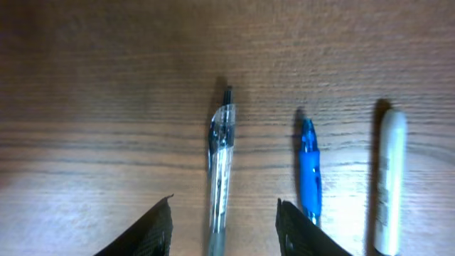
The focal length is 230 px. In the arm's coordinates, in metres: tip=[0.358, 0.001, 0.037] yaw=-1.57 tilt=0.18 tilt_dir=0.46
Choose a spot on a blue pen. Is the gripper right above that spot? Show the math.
Blue pen: pixel (310, 173)
Going straight down, the gripper lands at: (231, 165)
Gap right in the picture ≈ 0.044 m
Gap up in the picture ≈ 0.000 m
Picture right, in the arm's axes = (cos(yaw), sin(yaw)) = (cos(-1.57), sin(-1.57)) = (0.001, -1.000)
Picture up, in the arm's axes = (-sin(yaw), cos(yaw)) = (1.000, 0.001)
Move = gap right × picture right + gap up × picture up = 0.044 × (0.001, -1.000) + 0.000 × (1.000, 0.001) = (0.000, -0.044) m
New position = tip + move = (0.358, 0.001) + (0.000, -0.044) = (0.358, -0.043) m
Length of the move = √(0.000² + (-0.044)²) = 0.044 m
Lined up (within 0.02 m)? 0.044 ≥ 0.02, so no
